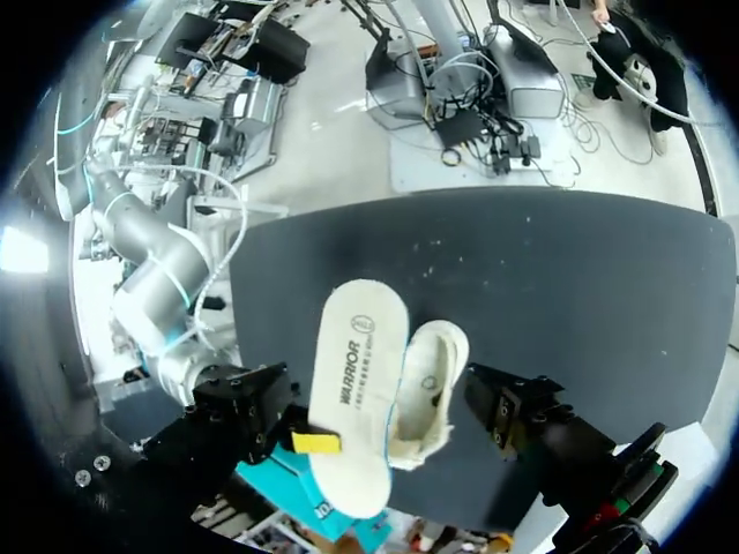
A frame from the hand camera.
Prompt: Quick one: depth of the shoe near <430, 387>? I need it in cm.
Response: 32.8 centimetres

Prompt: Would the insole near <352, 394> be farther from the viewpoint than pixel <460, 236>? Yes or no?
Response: no

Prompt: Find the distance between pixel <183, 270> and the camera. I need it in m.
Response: 0.250 metres

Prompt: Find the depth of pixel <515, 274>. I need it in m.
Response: 0.267 metres

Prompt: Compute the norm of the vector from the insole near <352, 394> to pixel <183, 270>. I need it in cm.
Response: 27.4 centimetres

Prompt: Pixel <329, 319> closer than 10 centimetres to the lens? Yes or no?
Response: no

